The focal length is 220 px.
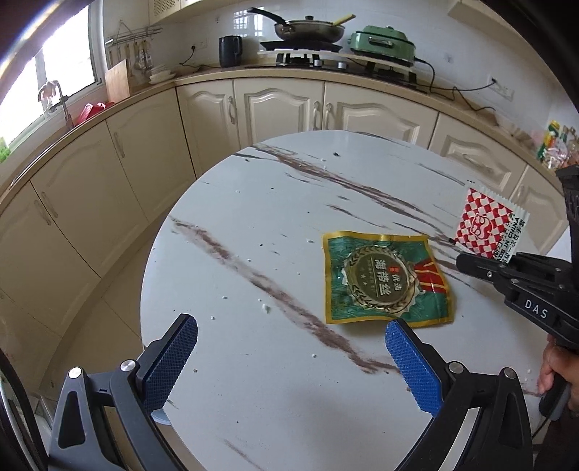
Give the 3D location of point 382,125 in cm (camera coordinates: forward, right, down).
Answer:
(63.0, 30.2, -42.6)

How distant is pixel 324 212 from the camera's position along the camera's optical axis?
0.242 metres

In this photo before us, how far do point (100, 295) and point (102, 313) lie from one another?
0.286 ft

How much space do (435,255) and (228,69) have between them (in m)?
1.110

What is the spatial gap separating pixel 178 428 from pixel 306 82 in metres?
0.868

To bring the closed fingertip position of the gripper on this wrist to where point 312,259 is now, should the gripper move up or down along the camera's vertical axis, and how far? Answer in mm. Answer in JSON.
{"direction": "up", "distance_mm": 31}

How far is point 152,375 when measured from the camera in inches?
2.43

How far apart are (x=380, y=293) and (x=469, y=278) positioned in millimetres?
115

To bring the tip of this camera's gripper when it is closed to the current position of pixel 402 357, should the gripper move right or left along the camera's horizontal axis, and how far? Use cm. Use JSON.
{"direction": "right", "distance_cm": 5.0}

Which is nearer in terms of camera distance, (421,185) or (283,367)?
(283,367)

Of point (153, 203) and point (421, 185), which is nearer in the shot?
point (421, 185)

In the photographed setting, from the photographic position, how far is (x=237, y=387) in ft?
0.443

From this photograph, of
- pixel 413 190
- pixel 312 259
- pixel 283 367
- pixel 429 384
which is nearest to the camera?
pixel 429 384

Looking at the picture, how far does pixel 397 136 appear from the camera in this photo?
0.632 meters

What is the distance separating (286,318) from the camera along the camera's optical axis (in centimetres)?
16.9

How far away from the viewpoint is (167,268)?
0.638 feet

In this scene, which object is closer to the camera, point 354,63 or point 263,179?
point 263,179

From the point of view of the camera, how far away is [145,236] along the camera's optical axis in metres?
1.057

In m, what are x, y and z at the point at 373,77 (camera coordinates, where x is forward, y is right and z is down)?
(0.576, 0.281, -0.608)

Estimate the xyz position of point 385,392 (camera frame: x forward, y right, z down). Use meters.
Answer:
(0.131, 0.066, 0.096)

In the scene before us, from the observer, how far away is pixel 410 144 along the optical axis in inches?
15.27

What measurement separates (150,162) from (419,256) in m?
1.152

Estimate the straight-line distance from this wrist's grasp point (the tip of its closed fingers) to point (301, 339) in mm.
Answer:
38

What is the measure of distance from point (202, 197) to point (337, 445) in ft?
0.919

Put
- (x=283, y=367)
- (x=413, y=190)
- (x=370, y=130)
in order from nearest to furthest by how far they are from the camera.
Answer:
(x=283, y=367)
(x=413, y=190)
(x=370, y=130)

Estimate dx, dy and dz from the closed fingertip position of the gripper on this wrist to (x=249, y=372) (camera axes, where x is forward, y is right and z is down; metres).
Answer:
(0.012, -0.028, 0.045)

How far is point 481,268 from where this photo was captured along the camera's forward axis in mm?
162
